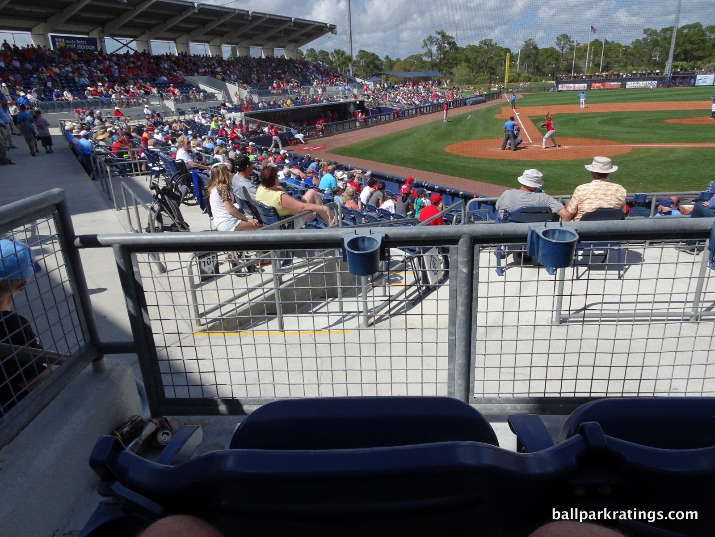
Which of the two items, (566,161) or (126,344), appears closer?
(126,344)

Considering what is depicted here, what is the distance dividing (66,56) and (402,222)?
120ft

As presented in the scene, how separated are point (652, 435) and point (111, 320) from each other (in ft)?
16.5

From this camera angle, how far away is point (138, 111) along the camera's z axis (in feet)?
91.8

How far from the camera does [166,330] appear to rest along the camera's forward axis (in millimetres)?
4730

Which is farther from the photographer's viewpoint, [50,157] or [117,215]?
[50,157]

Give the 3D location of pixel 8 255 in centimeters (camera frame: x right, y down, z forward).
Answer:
(-132, -5, 182)

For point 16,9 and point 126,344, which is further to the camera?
point 16,9

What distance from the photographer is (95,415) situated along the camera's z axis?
1.99 meters

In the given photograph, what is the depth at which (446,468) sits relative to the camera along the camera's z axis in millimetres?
858

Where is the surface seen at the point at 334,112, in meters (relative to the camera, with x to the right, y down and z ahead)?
(-2.02, -13.94, 43.06)

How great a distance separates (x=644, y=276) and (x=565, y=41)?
7031 centimetres

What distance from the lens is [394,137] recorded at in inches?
1281

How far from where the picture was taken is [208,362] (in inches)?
151

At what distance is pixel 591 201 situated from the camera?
5480 millimetres

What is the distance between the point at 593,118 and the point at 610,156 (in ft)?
56.3

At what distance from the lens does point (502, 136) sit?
30.6m

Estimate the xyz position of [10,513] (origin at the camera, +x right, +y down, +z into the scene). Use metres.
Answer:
(-1.11, 0.79, 1.55)

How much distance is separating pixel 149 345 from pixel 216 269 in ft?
11.3

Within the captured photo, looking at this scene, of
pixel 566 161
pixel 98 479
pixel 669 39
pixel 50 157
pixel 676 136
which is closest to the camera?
pixel 98 479

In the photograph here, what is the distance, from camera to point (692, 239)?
1.89 m

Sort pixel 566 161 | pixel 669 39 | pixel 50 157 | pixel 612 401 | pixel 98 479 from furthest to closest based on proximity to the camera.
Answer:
1. pixel 669 39
2. pixel 566 161
3. pixel 50 157
4. pixel 98 479
5. pixel 612 401

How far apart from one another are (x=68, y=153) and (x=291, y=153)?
8.28 meters
